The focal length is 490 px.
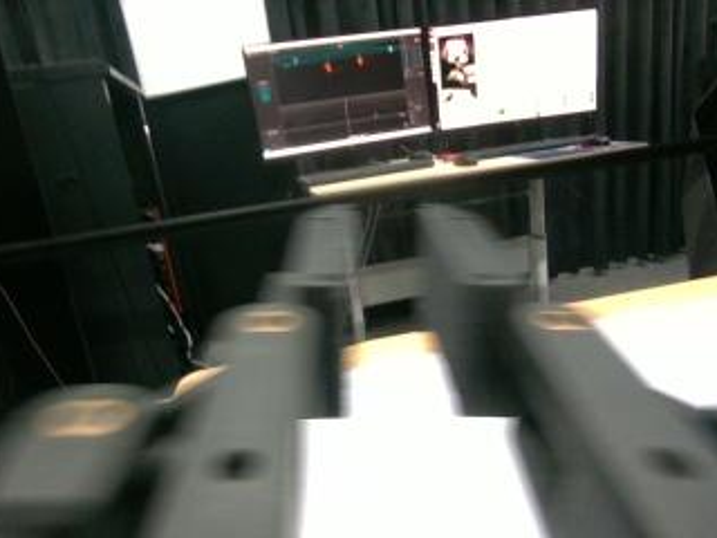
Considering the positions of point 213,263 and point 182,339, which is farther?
point 213,263

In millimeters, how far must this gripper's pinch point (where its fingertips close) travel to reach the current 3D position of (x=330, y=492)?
257

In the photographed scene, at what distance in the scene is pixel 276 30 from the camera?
213.0 cm

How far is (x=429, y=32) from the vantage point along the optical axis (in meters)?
1.734

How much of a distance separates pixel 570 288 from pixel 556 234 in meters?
0.292

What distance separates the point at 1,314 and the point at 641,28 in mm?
2863

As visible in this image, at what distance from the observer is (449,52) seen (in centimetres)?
175.8

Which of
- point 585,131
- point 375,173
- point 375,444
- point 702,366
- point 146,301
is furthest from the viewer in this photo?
point 585,131

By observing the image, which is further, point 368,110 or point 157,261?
point 157,261

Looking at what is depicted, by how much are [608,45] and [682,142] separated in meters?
1.435

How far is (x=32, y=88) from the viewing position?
1298 mm

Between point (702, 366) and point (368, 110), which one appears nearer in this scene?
point (702, 366)

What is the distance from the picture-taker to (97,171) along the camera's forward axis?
1395mm

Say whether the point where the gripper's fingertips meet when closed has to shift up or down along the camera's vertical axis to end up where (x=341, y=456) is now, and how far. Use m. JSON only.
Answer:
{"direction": "down", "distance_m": 0.135}

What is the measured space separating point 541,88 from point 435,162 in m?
0.514

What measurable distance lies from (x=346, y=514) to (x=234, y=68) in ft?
7.209

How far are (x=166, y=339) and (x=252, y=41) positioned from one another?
137.6 centimetres

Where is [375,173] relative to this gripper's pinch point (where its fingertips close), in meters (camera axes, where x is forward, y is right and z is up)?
(1.528, 0.048, 0.322)

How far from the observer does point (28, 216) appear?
1164 millimetres

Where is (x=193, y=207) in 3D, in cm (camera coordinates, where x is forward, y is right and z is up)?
(208.4, -70.9, 26.5)

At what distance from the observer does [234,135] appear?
6.480 feet

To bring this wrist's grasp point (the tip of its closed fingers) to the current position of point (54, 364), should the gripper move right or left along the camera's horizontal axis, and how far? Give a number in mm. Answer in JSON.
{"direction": "left", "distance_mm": 822}

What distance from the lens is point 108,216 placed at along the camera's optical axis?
1.431 meters

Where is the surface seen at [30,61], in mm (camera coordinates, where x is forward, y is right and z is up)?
(1939, -1331, 841)

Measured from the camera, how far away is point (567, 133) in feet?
7.829

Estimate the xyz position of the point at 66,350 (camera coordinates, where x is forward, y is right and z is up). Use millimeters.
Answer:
(1296, -790, -221)

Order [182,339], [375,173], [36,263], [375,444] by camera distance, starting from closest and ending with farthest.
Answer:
[375,444]
[36,263]
[375,173]
[182,339]
